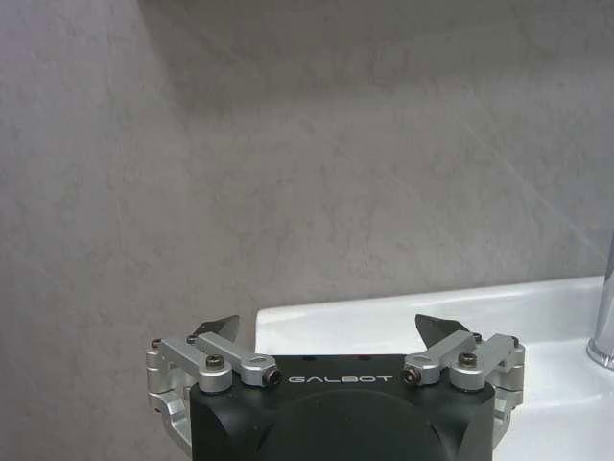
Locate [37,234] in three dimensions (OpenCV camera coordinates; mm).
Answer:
(-333, 0, 452)

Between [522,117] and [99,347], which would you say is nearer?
[522,117]

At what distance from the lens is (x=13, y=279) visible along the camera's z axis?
469 mm

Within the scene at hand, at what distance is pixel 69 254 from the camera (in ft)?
1.506

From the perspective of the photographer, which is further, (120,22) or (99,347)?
(99,347)

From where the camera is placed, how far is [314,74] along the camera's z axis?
39.7cm

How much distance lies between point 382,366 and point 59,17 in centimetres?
47.5

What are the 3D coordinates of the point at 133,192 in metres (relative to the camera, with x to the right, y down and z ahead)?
(-0.207, -0.049, 0.436)

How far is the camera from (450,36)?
38.3 centimetres

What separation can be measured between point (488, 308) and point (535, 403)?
0.106 m

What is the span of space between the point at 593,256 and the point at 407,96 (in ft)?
0.961

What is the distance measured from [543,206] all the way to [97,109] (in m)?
0.516

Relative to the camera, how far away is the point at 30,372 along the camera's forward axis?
1.657 ft

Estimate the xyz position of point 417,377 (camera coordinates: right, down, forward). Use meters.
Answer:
(0.035, 0.047, 0.123)

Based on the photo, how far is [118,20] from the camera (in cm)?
39.0

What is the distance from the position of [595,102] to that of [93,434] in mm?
761

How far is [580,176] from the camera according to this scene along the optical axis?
1.365 ft

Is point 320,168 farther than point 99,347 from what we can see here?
No

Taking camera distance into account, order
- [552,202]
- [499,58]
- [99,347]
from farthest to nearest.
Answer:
[99,347] → [552,202] → [499,58]

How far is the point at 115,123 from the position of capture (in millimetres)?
417

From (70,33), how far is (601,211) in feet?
2.032

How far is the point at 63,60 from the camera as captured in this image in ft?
1.317

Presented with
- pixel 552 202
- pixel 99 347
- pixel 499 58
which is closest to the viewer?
pixel 499 58
